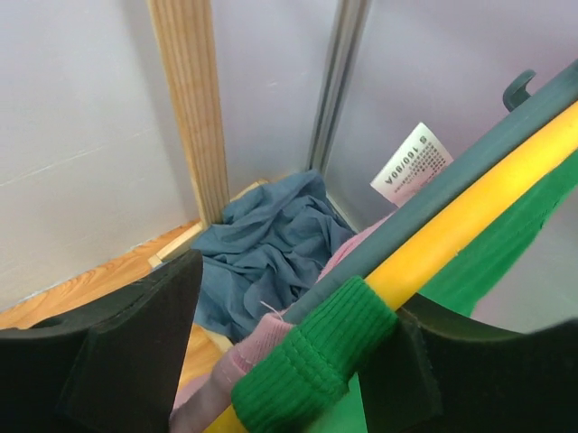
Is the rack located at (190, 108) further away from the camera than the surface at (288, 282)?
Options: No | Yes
No
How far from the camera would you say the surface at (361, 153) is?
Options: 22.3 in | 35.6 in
22.3 in
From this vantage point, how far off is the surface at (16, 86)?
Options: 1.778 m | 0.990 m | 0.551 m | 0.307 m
0.307 m
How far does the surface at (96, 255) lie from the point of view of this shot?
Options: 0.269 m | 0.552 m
0.552 m
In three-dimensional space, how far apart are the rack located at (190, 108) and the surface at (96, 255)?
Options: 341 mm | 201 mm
341 mm
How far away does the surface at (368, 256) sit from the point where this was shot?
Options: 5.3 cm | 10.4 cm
10.4 cm
